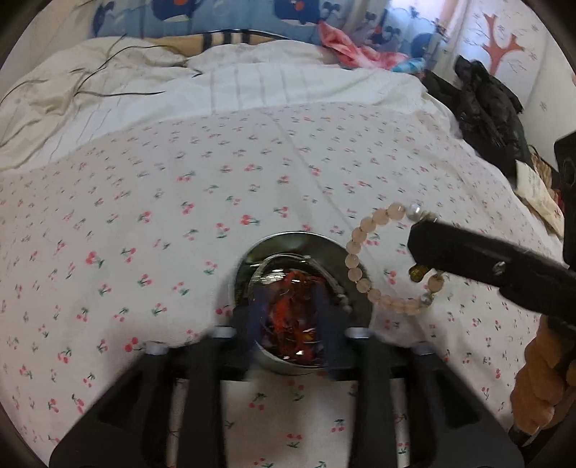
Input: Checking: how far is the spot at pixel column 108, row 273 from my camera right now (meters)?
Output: 0.142
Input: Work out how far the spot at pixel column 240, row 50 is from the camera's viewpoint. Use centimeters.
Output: 53.0
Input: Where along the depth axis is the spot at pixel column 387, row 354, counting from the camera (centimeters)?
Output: 6.6
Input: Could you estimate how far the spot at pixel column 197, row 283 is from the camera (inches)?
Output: 6.6
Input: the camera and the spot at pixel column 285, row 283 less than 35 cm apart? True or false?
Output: true
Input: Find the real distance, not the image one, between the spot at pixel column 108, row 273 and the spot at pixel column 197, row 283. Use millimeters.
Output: 84
